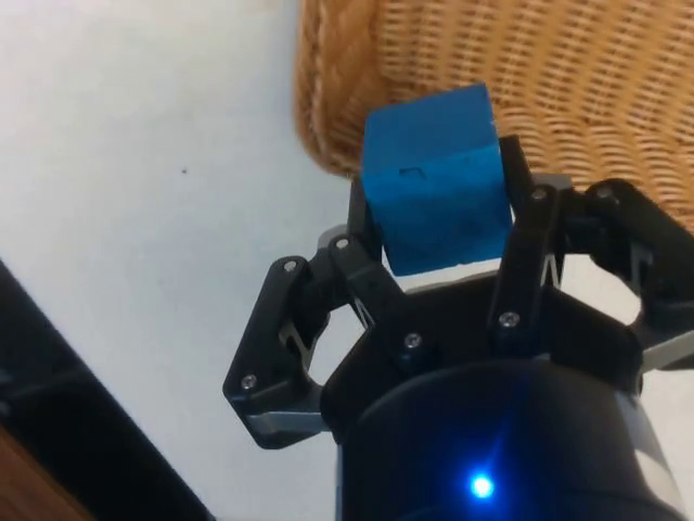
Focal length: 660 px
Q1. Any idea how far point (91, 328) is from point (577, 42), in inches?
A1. 15.7 inches

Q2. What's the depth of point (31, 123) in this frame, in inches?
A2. 15.8 inches

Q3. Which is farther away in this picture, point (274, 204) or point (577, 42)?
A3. point (274, 204)

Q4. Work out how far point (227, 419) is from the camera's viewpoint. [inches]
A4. 23.0 inches

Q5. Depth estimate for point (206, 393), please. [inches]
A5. 22.0 inches

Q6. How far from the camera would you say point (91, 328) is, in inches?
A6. 20.4 inches

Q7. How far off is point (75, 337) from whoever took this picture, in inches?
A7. 20.7 inches

